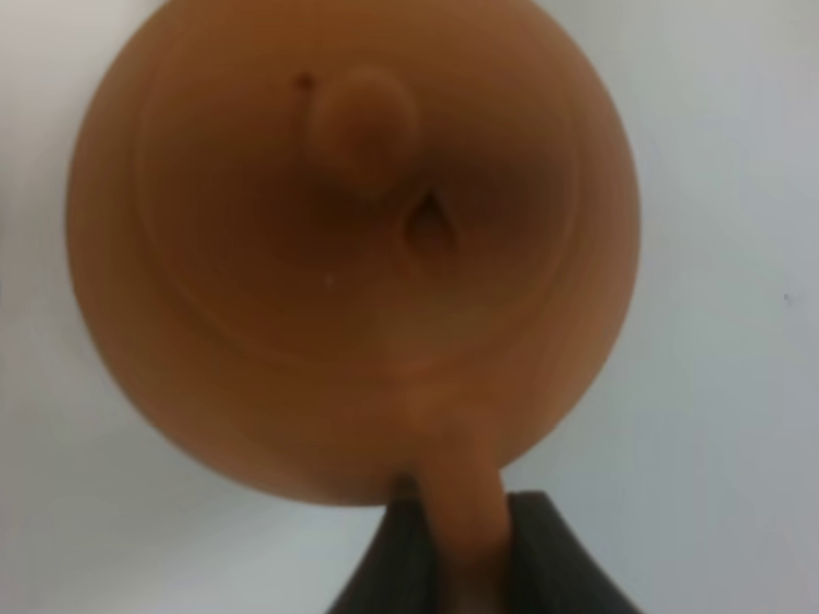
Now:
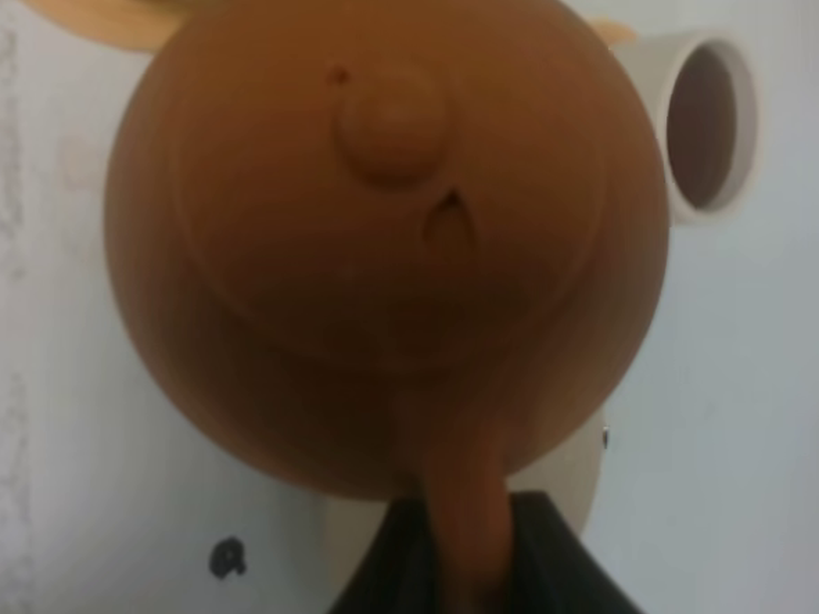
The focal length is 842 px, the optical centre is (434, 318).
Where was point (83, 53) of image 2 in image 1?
out of view
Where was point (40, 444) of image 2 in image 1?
out of view
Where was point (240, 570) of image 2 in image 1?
out of view
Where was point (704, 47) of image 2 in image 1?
out of view
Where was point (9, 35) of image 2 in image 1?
out of view
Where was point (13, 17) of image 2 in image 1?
out of view
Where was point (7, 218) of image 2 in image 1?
out of view
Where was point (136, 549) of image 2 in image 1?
out of view
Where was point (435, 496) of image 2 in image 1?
on the gripper
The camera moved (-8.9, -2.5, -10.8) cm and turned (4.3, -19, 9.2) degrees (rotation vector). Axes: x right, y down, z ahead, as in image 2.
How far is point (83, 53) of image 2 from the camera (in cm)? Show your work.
In image 1: out of view, so can't triangulate
Depth by eye ≈ 17.1 cm
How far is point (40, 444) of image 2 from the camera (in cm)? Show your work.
In image 1: out of view, so can't triangulate
Depth by eye ≈ 17.4 cm
